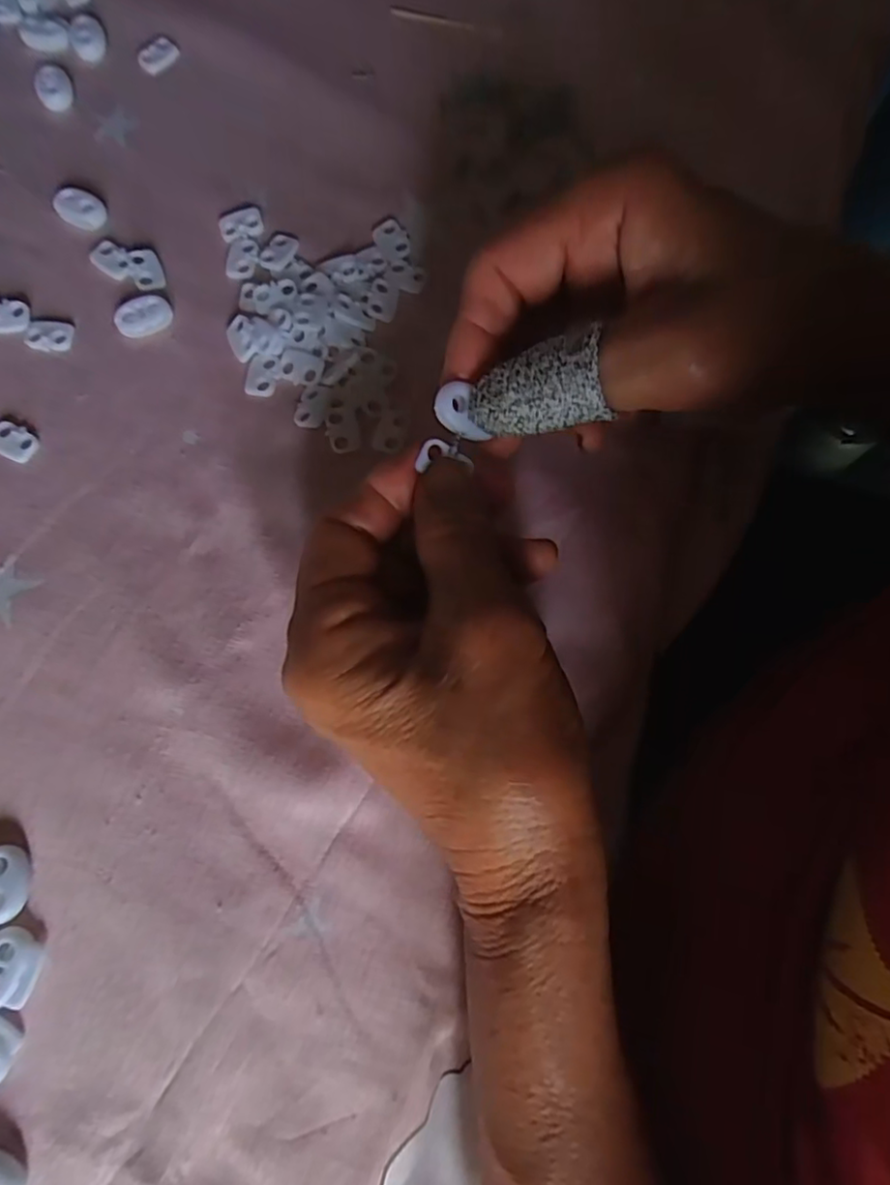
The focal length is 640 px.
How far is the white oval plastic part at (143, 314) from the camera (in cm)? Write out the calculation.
Endpoints: (113, 316), (173, 316)
True size ≈ 2.4 cm
Size in the image = 173 − 113 = 60 px
Depth = focal length × true size ÷ size in the image = 640 × 2.4 ÷ 60 = 25.6 cm
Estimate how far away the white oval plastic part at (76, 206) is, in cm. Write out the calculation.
Endpoints: (54, 195), (107, 222)
True size ≈ 2.5 cm
Size in the image = √((107 − 54)² + (222 − 195)²) = 59 px
Depth = focal length × true size ÷ size in the image = 640 × 2.5 ÷ 59 = 27.1 cm
